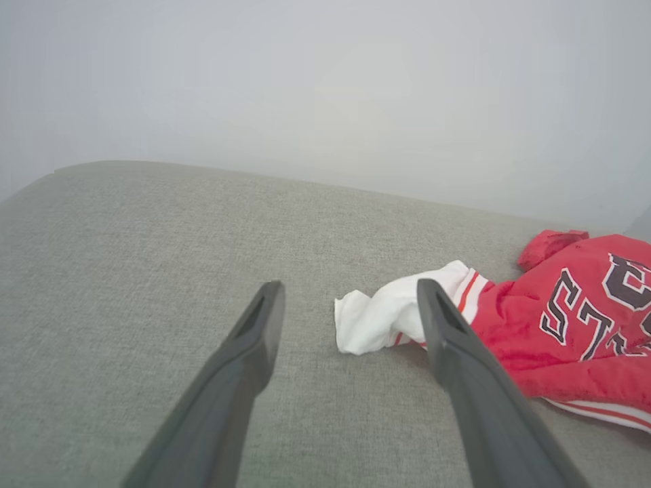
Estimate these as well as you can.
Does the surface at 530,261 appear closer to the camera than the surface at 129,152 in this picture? yes
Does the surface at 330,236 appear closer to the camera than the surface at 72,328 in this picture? no
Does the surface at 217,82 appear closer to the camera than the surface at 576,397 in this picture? no
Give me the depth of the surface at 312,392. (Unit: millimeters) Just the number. 202
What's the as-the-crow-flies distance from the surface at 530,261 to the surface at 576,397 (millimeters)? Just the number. 148
